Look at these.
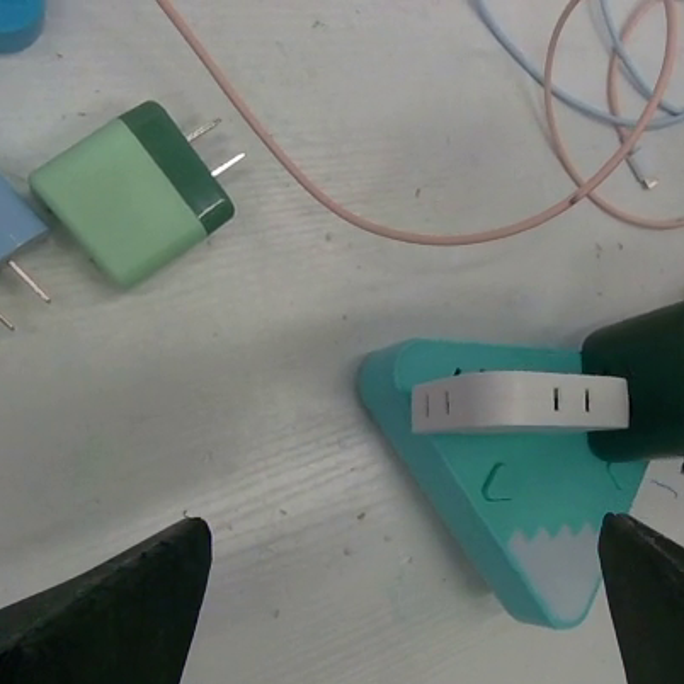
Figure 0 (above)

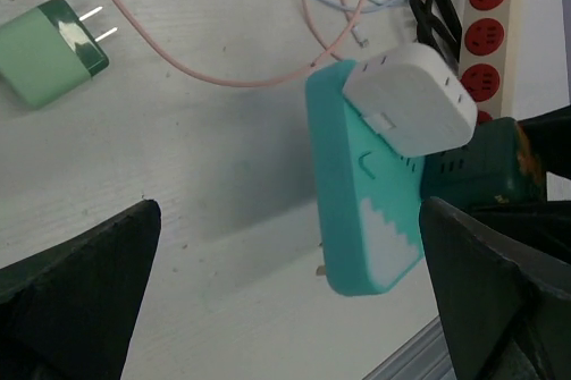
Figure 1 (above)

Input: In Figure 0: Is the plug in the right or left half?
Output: left
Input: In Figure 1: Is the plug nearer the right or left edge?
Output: left
